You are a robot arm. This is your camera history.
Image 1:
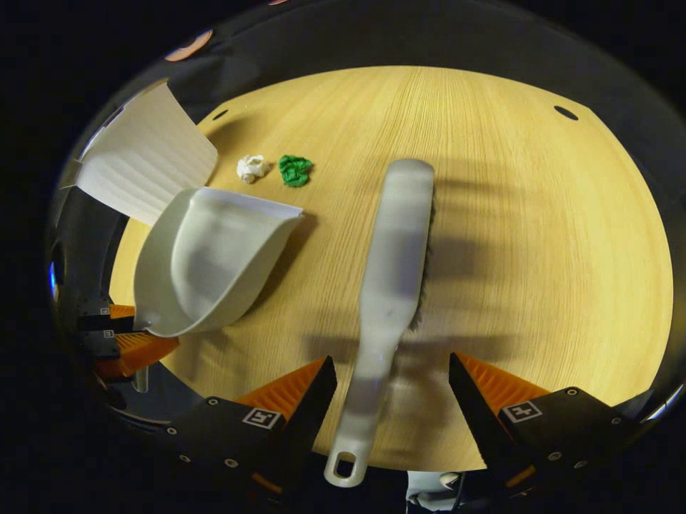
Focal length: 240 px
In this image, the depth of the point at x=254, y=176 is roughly 26.8 centimeters.
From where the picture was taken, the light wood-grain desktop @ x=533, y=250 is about 14.9 centimeters away.
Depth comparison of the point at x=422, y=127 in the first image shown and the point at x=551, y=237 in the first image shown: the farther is the point at x=422, y=127 in the first image shown.
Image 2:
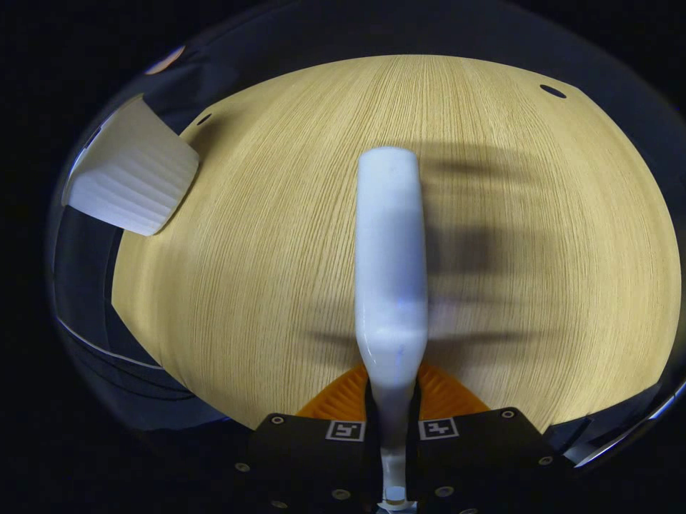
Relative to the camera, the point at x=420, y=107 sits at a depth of 19.6 centimeters.
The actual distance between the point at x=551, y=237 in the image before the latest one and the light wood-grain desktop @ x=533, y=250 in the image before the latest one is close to 2.9 centimeters.
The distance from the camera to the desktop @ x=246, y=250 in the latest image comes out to 20.7 centimeters.
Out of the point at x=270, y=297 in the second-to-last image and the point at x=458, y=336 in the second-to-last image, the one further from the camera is the point at x=270, y=297 in the second-to-last image.
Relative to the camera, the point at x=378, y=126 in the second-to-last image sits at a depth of 25.5 centimeters.
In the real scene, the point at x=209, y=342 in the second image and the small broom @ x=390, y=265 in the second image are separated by 21.0 centimeters, point to point.
